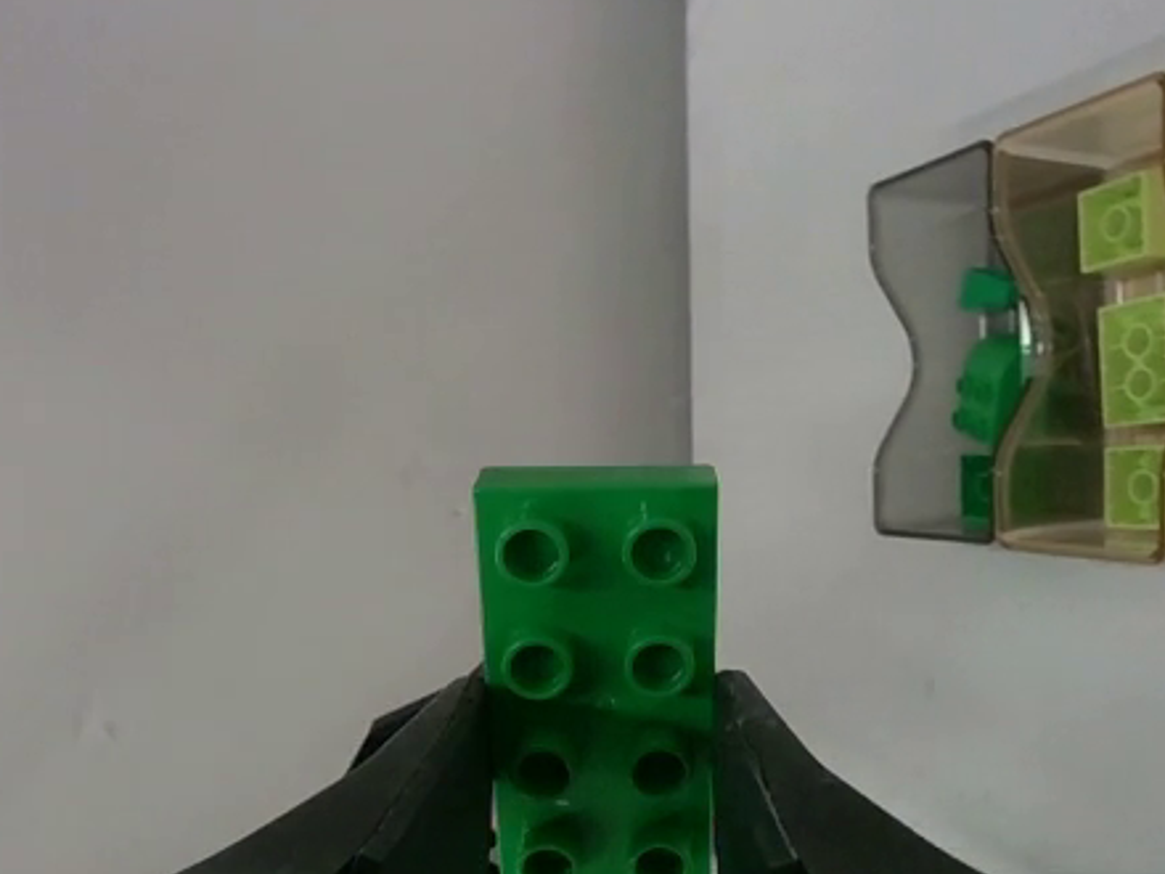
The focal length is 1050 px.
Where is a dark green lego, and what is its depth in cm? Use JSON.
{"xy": [594, 552], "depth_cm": 13.3}
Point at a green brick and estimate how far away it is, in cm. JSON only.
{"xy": [1129, 231], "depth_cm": 39.5}
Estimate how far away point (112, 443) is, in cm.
70.9
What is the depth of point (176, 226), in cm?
71.9
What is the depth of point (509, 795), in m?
0.145
